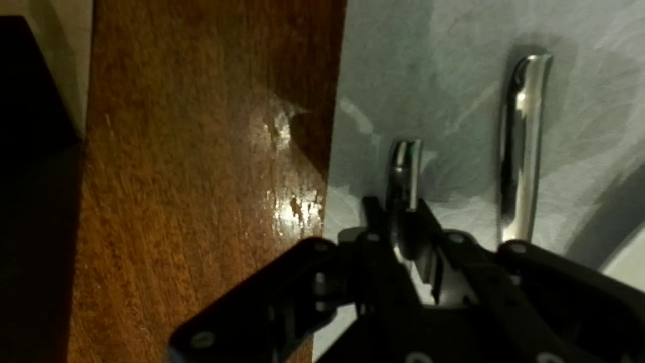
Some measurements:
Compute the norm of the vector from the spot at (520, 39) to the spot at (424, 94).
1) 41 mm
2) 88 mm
1)

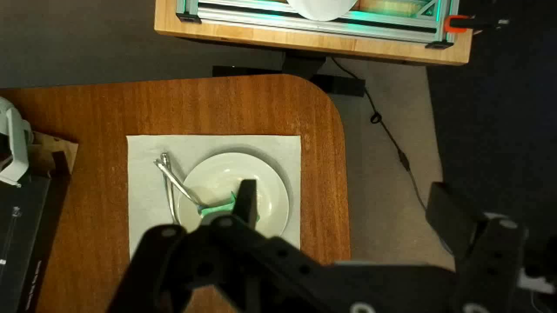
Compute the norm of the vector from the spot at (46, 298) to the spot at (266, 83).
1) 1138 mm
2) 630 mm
2)

